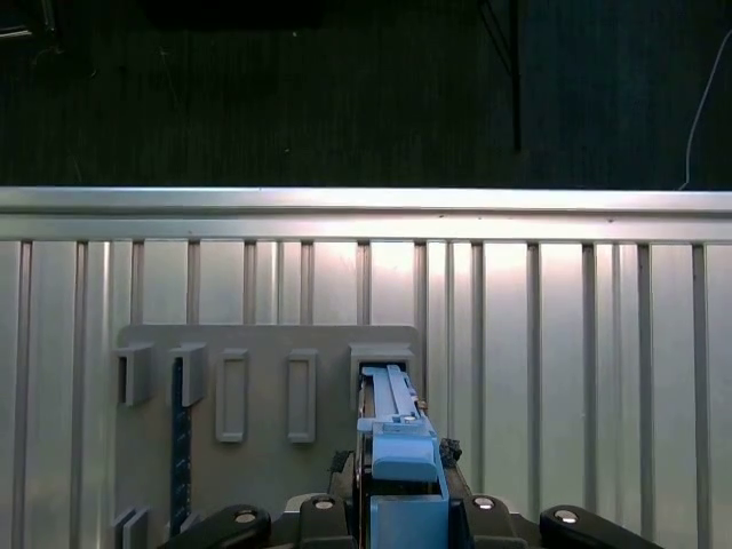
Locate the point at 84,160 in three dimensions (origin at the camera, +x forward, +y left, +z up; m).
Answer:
(1.133, 0.713, 0.301)

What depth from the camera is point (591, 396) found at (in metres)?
0.315

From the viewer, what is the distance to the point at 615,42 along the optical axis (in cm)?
115.7

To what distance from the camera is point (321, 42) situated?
1.139 metres

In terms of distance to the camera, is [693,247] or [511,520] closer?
[511,520]

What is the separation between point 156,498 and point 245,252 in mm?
177

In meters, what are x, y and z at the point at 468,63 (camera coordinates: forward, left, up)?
(1.142, -0.260, 0.549)

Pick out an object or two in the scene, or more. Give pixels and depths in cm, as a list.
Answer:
- blue carrier [403, 463]: 12.4 cm
- grey holder [264, 356]: 30.3 cm

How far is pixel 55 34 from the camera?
102.8 cm

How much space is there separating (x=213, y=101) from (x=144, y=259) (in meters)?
0.958

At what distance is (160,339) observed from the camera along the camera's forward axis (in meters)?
0.305

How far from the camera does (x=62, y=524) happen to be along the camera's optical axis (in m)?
0.308

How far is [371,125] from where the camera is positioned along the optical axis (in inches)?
44.66

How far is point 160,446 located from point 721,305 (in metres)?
0.403

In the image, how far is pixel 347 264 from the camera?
1.037 ft

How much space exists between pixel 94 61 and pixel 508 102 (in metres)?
1.056

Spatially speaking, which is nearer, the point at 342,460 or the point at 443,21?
the point at 342,460

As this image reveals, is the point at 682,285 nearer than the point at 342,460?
No
